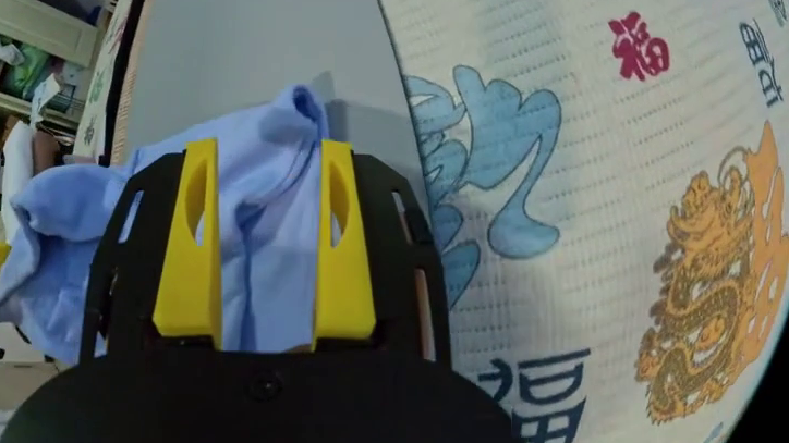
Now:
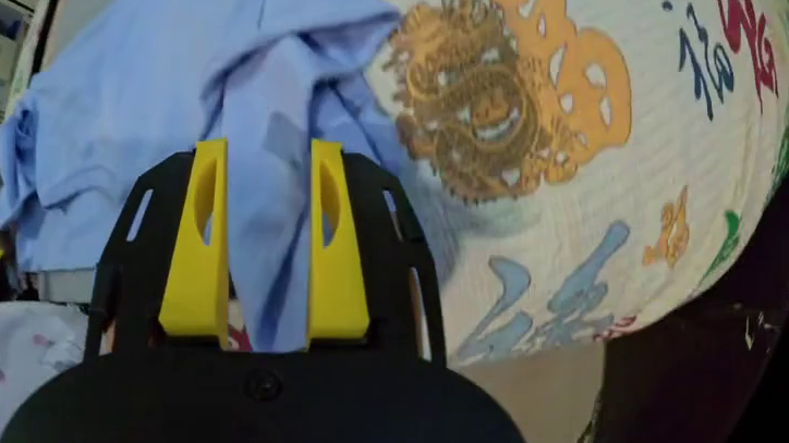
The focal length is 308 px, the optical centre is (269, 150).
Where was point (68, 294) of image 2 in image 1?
hidden
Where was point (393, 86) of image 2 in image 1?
[655, 292]
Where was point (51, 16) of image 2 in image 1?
[135, 19]
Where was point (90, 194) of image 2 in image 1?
hidden
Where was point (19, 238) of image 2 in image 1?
hidden
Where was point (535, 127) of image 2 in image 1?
out of view
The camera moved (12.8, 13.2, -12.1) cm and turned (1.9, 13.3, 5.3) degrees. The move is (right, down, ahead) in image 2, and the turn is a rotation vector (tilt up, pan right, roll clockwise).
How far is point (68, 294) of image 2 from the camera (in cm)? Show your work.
Match in image 1: hidden, so can't triangulate
Estimated depth: about 40.8 cm
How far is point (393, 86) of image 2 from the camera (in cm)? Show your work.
Match in image 1: (655, 292)
Lens distortion: too large to triangulate
Estimated depth: about 25.9 cm
